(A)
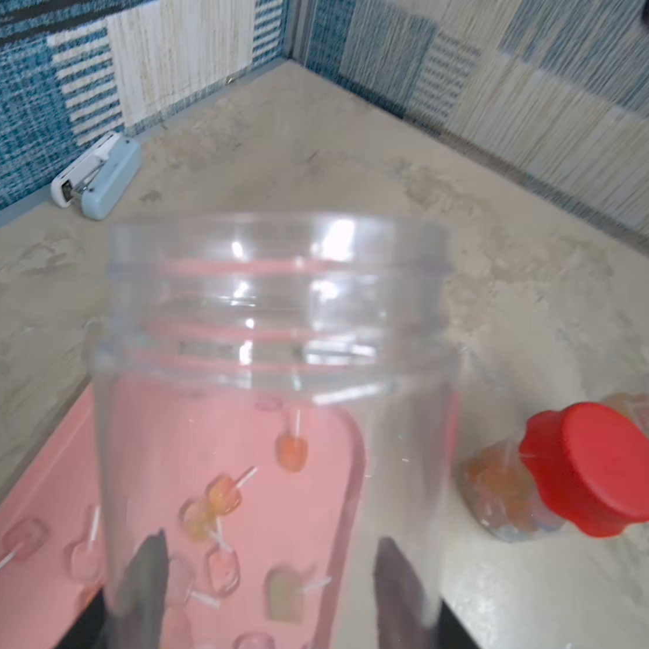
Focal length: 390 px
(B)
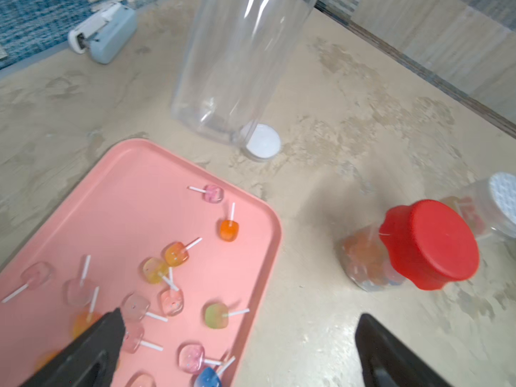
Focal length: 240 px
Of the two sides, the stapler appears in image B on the left.
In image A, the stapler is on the left.
